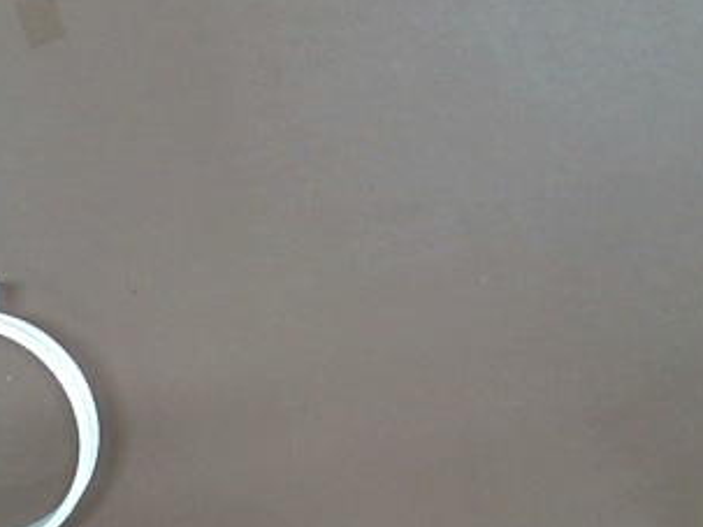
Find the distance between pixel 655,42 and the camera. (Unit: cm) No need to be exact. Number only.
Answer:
57
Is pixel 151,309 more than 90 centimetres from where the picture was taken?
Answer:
no
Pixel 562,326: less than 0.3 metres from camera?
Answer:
no
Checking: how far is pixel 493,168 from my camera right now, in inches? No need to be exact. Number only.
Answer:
22
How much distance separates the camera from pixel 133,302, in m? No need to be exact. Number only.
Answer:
0.55
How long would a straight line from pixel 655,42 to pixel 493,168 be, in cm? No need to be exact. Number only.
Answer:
12
